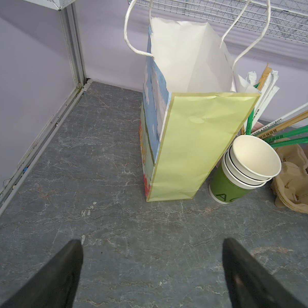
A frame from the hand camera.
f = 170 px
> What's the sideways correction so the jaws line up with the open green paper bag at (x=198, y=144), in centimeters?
7.4 centimeters right.
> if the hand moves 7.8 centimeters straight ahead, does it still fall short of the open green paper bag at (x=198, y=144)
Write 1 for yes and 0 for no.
1
